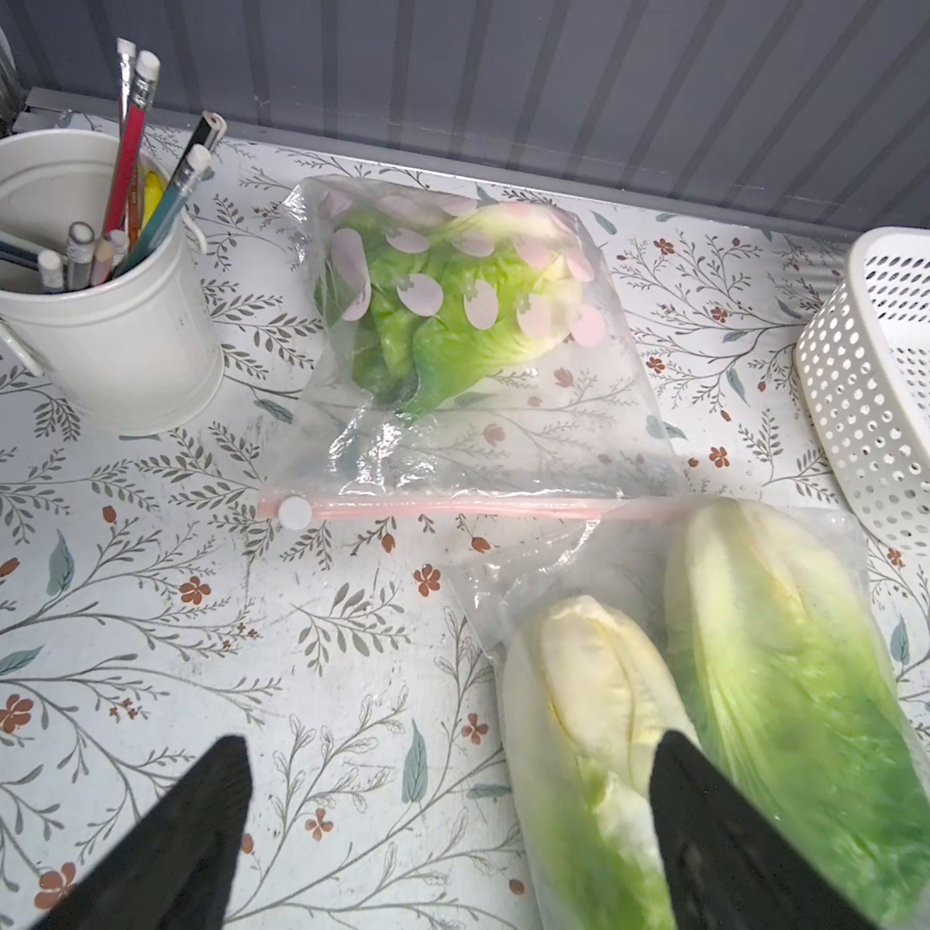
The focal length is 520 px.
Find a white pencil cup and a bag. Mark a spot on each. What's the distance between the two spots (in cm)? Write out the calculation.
White pencil cup: at (120, 340), depth ≈ 24.4 cm
Bag: at (528, 440), depth ≈ 35.9 cm
Gap in the image plane ≈ 21.2 cm
Depth gap = 35.9 − 24.4 = 11.5 cm
Total distance = √(gap in the image plane² + depth gap²) = √(21.2² + 11.5²) = 24.1 cm
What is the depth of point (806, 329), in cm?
42.2
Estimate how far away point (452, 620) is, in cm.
30.2
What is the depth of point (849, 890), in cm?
20.6
